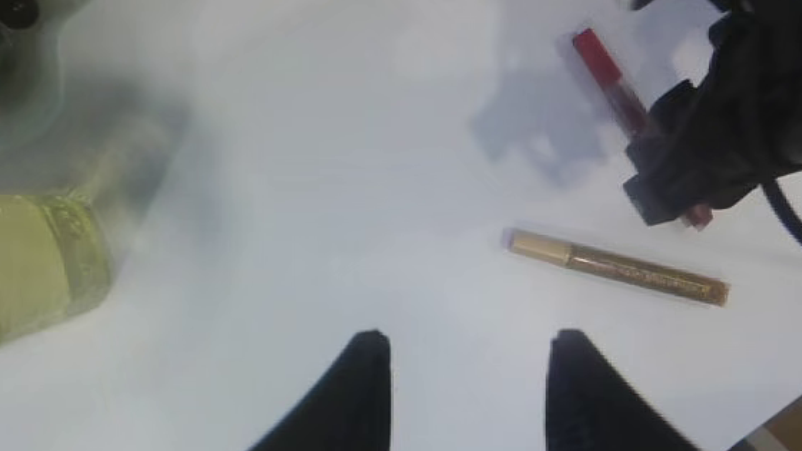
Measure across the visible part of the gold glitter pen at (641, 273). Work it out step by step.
Actual size ≈ 12.8 cm
Edges: (508, 240), (727, 295)
Size in pixels = √((727 - 508)² + (295 - 240)²) = 226 px
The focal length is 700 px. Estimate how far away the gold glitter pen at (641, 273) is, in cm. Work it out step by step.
Depth = focal length × actual size / size in pixels = 700 × 12.8 / 226 = 39.6 cm
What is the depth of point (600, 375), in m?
0.10
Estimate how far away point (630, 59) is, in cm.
40.2
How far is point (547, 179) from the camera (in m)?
0.39
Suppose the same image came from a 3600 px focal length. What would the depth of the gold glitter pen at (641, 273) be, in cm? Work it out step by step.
Depth = focal length × actual size / size in pixels = 3600 × 12.8 / 226 = 203.9 cm
